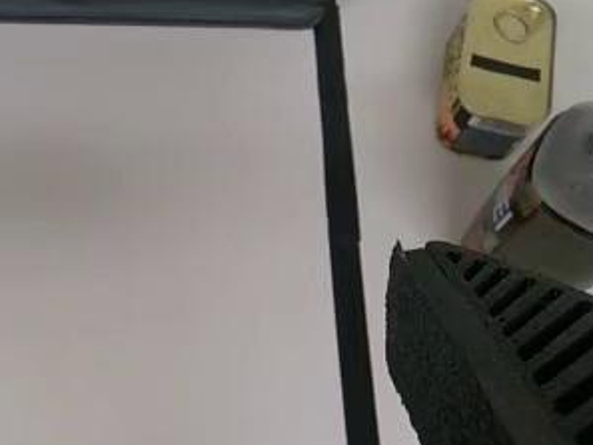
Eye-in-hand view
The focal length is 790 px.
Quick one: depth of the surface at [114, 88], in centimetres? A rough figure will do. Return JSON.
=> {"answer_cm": 50}
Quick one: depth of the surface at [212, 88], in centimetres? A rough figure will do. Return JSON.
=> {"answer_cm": 51}
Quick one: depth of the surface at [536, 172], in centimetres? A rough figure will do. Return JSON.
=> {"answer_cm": 39}
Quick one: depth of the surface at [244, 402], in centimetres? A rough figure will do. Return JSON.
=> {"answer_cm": 43}
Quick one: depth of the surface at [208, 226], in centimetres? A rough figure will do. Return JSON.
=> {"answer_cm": 47}
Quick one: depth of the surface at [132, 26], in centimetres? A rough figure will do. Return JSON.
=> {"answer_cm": 52}
